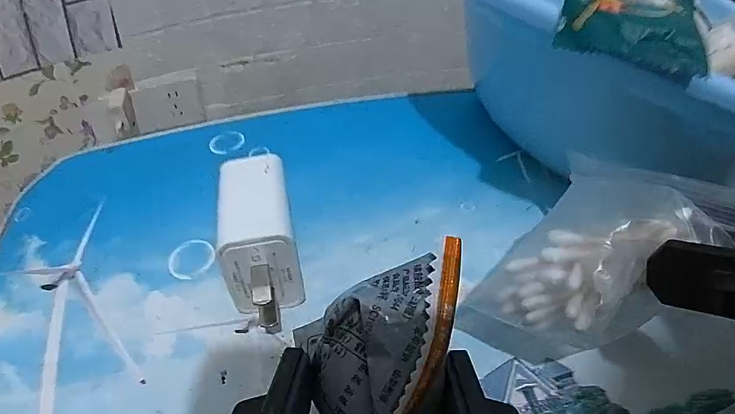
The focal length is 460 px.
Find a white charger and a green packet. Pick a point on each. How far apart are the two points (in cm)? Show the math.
White charger: at (254, 236), depth: about 14.1 cm
Green packet: at (626, 8), depth: about 11.7 cm
Gap in the image plane: about 13.8 cm
Depth gap = 14.1 - 11.7 = 2.4 cm
Distance = sqrt(gap in the image plane^2 + depth gap^2) = sqrt(13.8^2 + 2.4^2) = 14.0 cm
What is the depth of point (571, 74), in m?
0.155
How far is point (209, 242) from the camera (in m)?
0.191
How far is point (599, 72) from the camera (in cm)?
14.4
